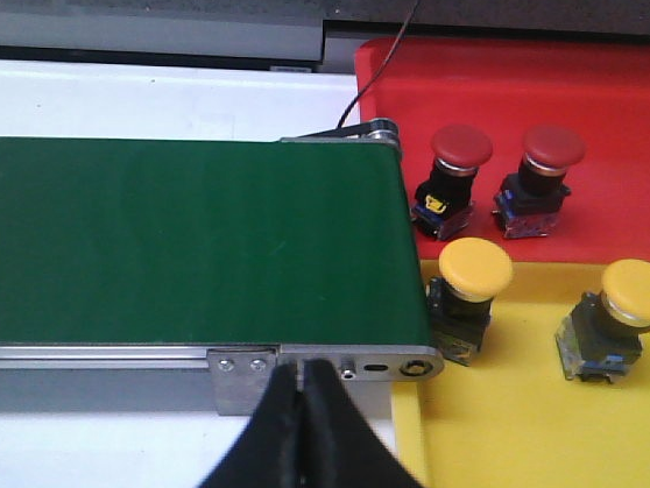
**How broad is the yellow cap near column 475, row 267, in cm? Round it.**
about 4 centimeters

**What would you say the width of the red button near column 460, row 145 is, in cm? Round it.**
about 4 centimeters

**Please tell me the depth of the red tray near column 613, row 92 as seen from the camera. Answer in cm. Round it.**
about 53 centimeters

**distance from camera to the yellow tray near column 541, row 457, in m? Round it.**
about 0.31 meters

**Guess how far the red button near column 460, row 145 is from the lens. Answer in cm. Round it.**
about 36 centimeters

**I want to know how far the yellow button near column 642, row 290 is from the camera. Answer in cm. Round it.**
about 29 centimeters

